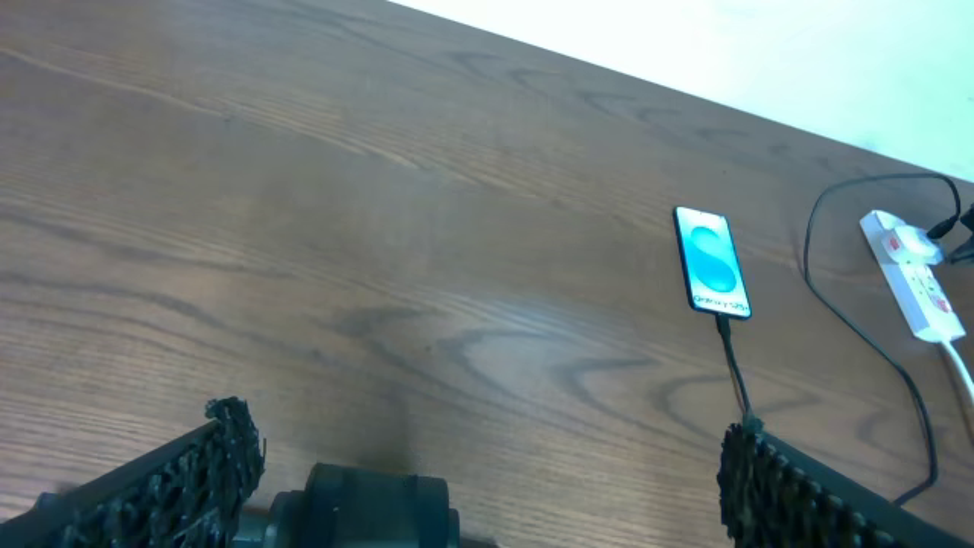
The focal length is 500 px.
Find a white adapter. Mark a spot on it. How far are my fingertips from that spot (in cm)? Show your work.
Where the fingertips would meet: at (486, 450), depth: about 9.5 cm
White adapter: at (904, 251), depth: about 65.1 cm
Ahead = object depth - fingertip depth = 65.1 - 9.5 = 55.6 cm
Right of the fingertips: about 55.1 cm
Down from the fingertips: about -6.4 cm
Total distance = sqrt(ahead^2 + right^2 + down^2) = sqrt(55.6^2 + 55.1^2 + (-6.4)^2) = 78.5 cm
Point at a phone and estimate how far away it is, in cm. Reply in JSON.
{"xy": [708, 253], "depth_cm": 60.3}
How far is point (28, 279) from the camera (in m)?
0.396
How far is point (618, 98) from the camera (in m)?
0.768
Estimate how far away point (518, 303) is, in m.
0.501
